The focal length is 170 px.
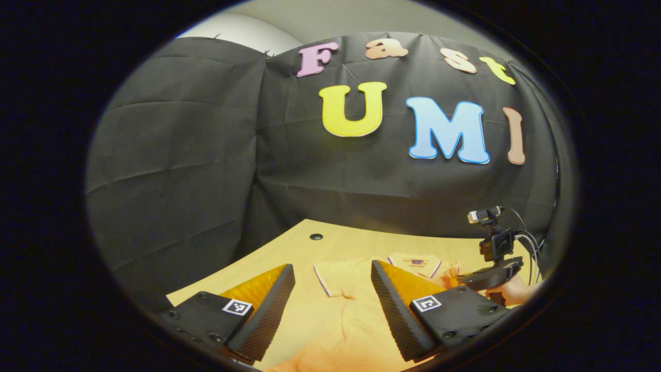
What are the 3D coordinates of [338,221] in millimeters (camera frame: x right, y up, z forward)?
(38, -173, 799)

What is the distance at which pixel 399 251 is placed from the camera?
518 millimetres

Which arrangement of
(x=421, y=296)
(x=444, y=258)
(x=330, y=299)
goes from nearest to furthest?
1. (x=421, y=296)
2. (x=330, y=299)
3. (x=444, y=258)

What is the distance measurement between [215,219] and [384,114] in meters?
1.055

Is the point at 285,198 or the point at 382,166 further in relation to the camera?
the point at 285,198

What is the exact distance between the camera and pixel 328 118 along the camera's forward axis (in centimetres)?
73.1

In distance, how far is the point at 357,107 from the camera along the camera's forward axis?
0.675 metres

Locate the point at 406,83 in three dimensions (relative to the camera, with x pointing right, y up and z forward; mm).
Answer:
(342, 552, 541)

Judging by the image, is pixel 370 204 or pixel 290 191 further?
pixel 290 191

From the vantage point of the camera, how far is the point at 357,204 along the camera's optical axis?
0.747 m

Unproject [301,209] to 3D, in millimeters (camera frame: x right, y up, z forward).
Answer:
(-161, -118, 887)

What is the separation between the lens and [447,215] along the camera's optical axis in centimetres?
56.7

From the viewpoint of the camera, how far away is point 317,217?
0.848m

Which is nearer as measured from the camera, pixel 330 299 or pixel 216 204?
pixel 330 299

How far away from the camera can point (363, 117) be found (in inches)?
26.52

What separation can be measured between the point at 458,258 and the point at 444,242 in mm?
134

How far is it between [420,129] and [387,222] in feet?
1.580

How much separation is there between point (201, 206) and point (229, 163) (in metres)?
0.323

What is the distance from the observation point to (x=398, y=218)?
2.210 feet

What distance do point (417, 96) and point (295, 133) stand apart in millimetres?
646

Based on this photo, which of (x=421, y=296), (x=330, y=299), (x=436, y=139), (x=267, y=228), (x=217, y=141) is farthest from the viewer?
(x=267, y=228)

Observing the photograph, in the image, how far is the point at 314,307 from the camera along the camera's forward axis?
11.33 inches

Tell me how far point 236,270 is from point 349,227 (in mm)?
553
